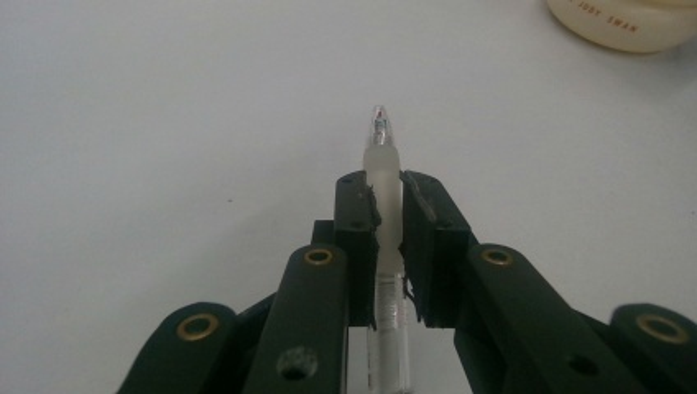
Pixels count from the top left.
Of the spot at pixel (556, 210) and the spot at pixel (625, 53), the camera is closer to the spot at pixel (556, 210).
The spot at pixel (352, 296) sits 8.2 centimetres from the camera.
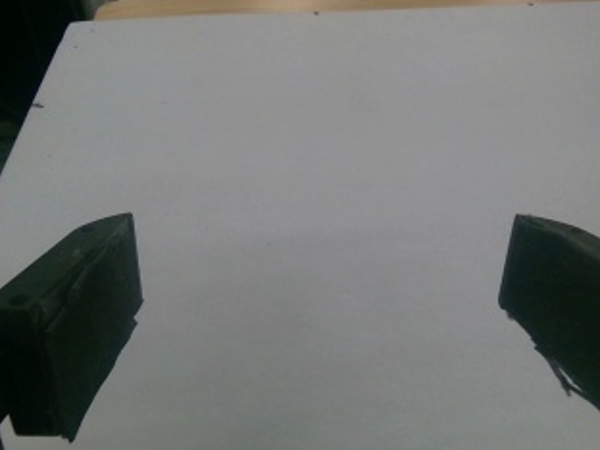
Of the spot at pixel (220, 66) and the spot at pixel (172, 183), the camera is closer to the spot at pixel (172, 183).
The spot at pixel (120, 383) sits 14.4 centimetres from the camera.
